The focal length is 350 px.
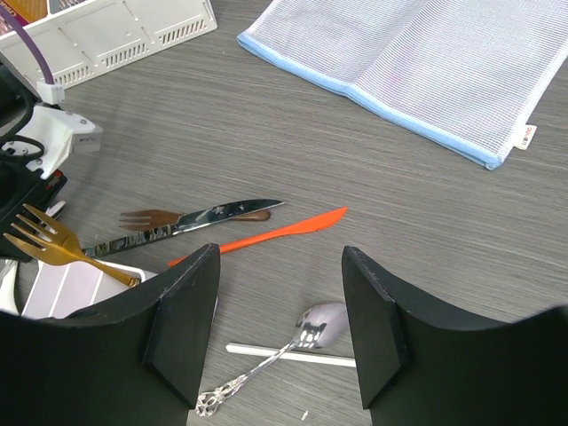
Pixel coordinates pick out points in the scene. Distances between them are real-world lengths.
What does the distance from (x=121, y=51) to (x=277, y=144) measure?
0.793 ft

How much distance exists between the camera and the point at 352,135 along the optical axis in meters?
0.362

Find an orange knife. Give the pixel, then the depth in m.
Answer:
[284,231], 0.342 m

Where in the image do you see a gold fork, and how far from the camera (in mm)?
(53,238), 203 mm

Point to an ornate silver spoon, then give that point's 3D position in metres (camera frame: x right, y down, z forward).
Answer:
(312,327), at (0.024, 0.102, 0.309)

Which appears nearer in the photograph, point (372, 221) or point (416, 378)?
point (416, 378)

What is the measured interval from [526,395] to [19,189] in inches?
14.68

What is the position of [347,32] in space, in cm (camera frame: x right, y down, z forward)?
(7.2, -20.8, 39.8)

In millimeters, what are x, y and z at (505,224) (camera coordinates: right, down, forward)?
(197, 11, 309)

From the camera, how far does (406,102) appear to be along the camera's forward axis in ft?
1.180

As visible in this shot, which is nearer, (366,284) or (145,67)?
(366,284)

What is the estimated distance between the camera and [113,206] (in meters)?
0.390

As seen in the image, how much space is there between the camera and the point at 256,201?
0.348 meters

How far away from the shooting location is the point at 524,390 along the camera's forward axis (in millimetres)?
42

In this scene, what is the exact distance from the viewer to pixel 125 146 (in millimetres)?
412

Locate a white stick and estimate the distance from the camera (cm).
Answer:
(293, 355), 30.6 cm

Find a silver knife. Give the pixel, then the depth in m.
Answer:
[209, 216], 0.353 m

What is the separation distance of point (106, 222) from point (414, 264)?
12.85 inches

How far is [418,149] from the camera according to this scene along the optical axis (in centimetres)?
34.5

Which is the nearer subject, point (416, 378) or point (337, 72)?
point (416, 378)

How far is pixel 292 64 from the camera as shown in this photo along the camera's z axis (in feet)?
1.299

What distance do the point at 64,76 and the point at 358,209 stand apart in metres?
0.407
